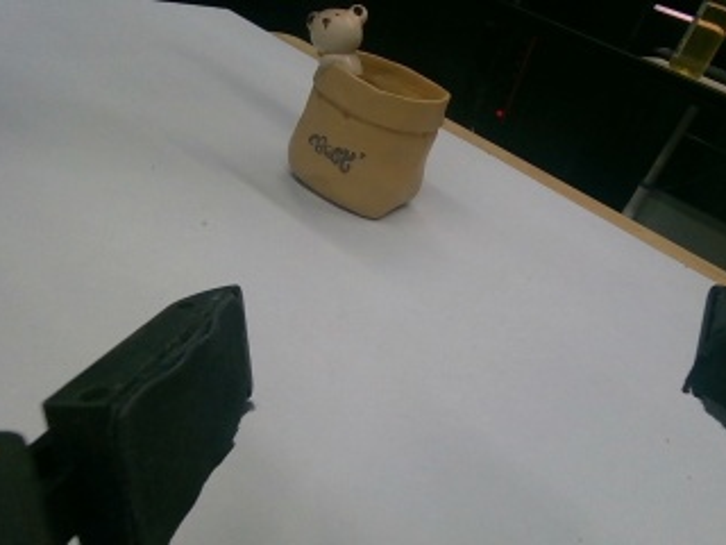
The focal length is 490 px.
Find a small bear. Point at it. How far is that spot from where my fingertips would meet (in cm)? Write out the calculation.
Where the fingertips would meet: at (468, 310), depth ≈ 11.2 cm
Small bear: at (336, 26), depth ≈ 25.7 cm
Forward = object depth − fingertip depth = 25.7 − 11.2 = 14.5 cm
Right of the fingertips ≈ -5.7 cm
Down from the fingertips ≈ -13.8 cm
Distance = √(forward² + right² + down²) = √(14.5² + (-5.7)² + (-13.8)²) = 20.8 cm
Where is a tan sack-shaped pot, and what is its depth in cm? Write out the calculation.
Location: (373, 119)
Edges: (304, 110), (424, 157)
Span in pixels = √((424 − 304)² + (157 − 110)²) = 129 px
Physical span ≈ 7.5 cm
Distance from the camera = focal length × physical span ÷ span in pixels = 490 × 7.5 ÷ 129 = 28.5 cm
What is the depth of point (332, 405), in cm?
18.0
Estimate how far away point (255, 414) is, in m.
0.167
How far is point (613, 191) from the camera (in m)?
1.660
